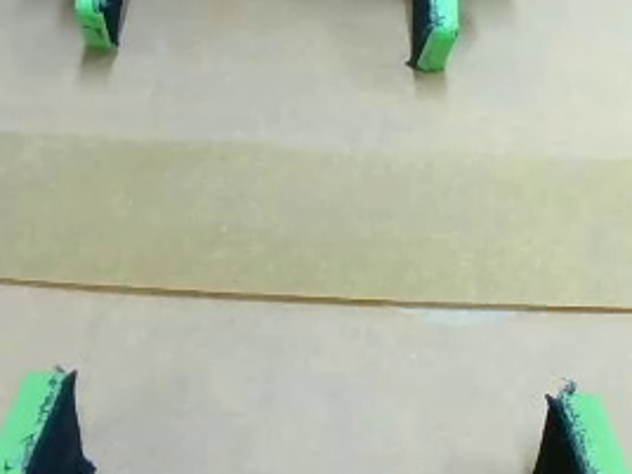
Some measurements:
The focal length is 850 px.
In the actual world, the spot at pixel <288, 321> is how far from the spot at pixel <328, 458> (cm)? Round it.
3
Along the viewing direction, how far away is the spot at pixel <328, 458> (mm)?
144
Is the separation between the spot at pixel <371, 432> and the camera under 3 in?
No
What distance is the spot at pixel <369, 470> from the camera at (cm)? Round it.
14
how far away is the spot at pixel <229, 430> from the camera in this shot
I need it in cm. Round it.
15
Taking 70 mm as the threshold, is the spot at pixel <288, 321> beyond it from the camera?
Yes
